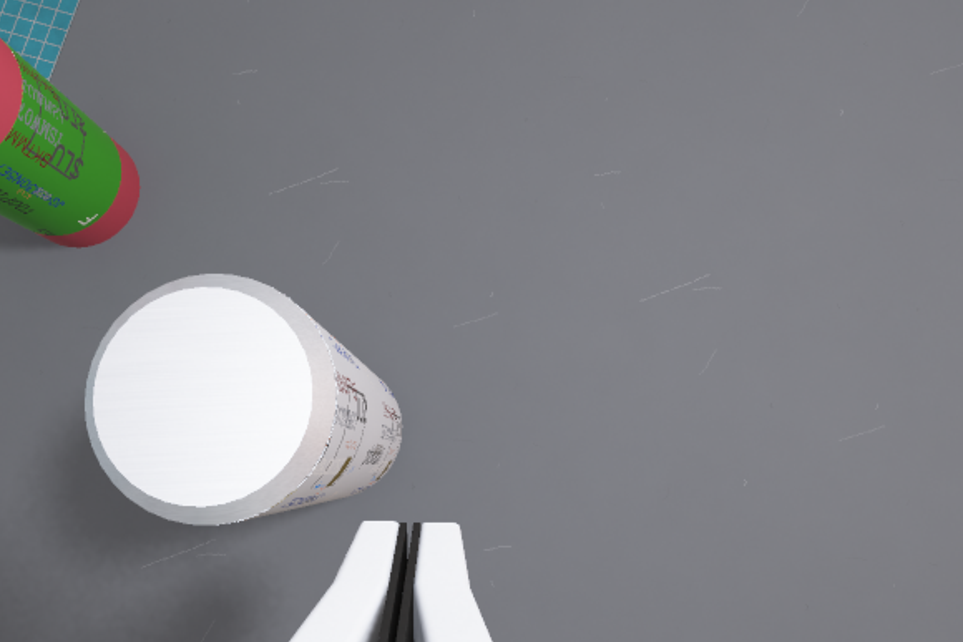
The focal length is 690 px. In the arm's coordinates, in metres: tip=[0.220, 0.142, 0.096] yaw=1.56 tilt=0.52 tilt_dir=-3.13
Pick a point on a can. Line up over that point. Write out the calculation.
Can: pixel (233, 405)
Spot straight below the gripper: (447, 513)
Error right in the image ≈ -0.039 m
Error up in the image ≈ 0.030 m
Image right, in the arm's axes = (cos(yaw), sin(yaw)) = (cos(1.56), sin(1.56)) = (0.011, 1.000)
Image up, in the arm's axes = (-sin(yaw), cos(yaw)) = (-1.000, 0.011)
Move = error right × image right + error up × image up = -0.039 × (0.011, 1.000) + 0.030 × (-1.000, 0.011) = (-0.030, -0.039) m
Target = tip + move = (0.220, 0.142) + (-0.030, -0.039) = (0.190, 0.103) m
Distance to move = √((-0.030)² + (-0.039)²) = 0.049 m
Lined up already (within 0.02 m)? 0.049 ≥ 0.02, so no
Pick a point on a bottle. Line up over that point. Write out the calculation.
Bottle: pixel (22, 140)
Spot straight below the gripper: (447, 513)
Error right in the image ≈ -0.134 m
Error up in the image ≈ 0.116 m
Image right, in the arm's axes = (cos(yaw), sin(yaw)) = (cos(1.56), sin(1.56)) = (0.011, 1.000)
Image up, in the arm's axes = (-sin(yaw), cos(yaw)) = (-1.000, 0.011)
Move = error right × image right + error up × image up = -0.134 × (0.011, 1.000) + 0.116 × (-1.000, 0.011) = (-0.117, -0.133) m
Target = tip + move = (0.220, 0.142) + (-0.117, -0.133) = (0.103, 0.009) m
Distance to move = √((-0.117)² + (-0.133)²) = 0.177 m
Lined up already (within 0.02 m)? 0.177 ≥ 0.02, so no
